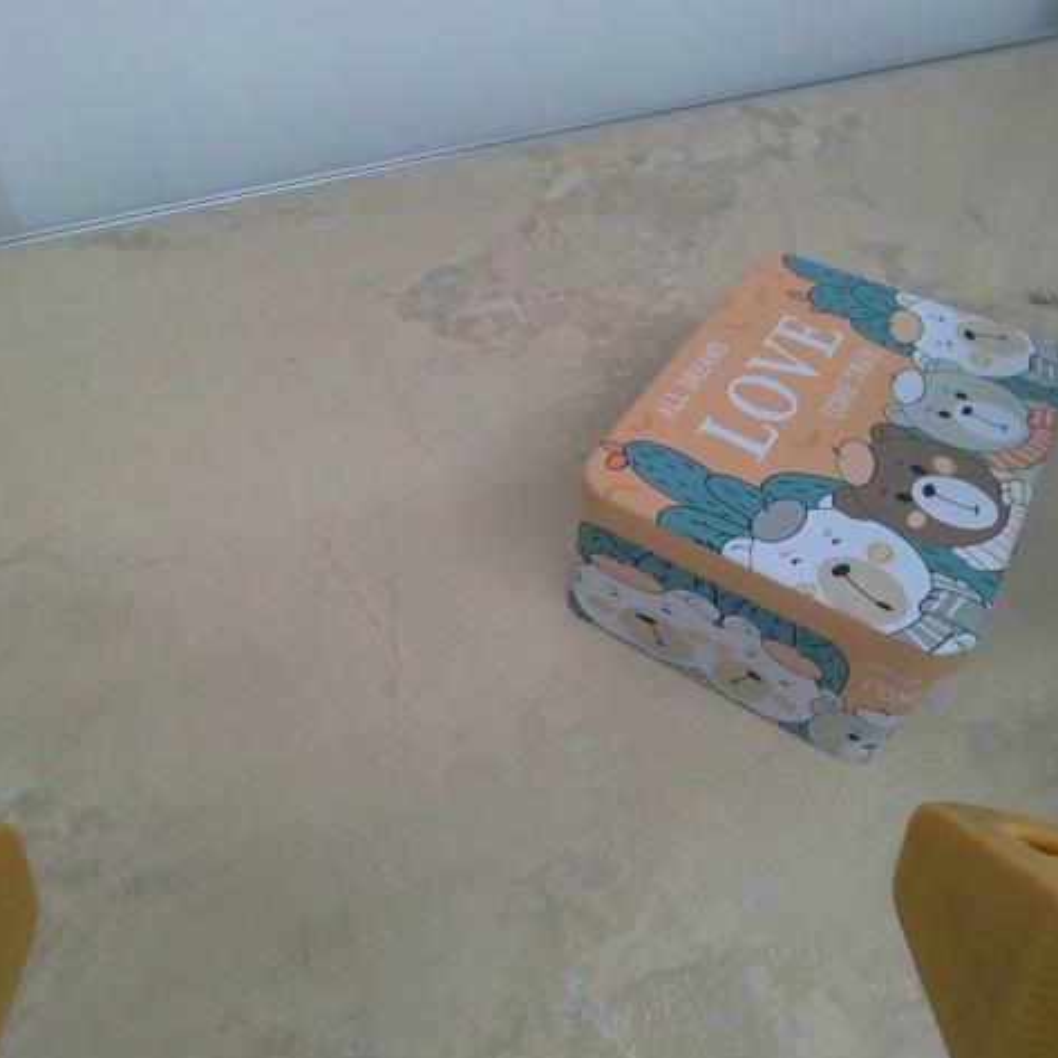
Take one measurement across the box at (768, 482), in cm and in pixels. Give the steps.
Physical size ≈ 12.8 cm
Edge pixels: (615, 425), (1003, 571)
Apparent size = √((1003 - 615)² + (571 - 425)²) = 415 px
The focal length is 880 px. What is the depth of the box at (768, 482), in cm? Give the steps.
Depth = focal length · physical size / apparent size = 880 · 12.8 / 415 = 27.1 cm
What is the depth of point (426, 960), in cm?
26.2
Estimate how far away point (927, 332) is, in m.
0.340
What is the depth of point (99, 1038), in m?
0.249
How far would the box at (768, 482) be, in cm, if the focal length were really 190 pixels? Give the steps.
Depth = focal length · physical size / apparent size = 190 · 12.8 / 415 = 5.9 cm
